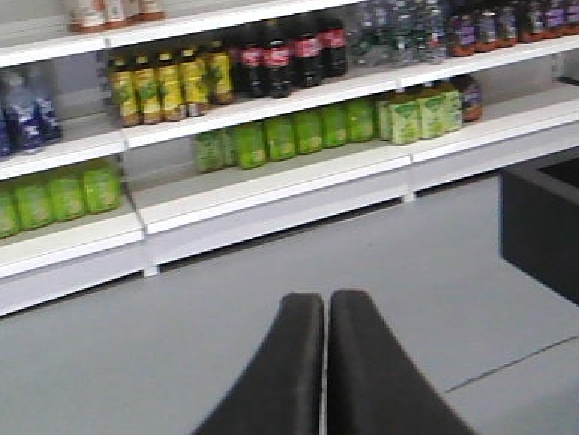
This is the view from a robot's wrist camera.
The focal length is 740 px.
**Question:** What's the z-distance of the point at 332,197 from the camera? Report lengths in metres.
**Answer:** 2.40

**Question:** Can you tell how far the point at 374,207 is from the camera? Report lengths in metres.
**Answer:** 2.48

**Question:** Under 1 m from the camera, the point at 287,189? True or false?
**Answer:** False

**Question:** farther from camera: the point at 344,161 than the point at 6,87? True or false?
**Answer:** True

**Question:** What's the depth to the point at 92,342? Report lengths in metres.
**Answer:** 1.96

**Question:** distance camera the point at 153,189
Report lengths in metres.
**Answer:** 2.46

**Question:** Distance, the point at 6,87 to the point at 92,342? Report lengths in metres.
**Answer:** 0.76

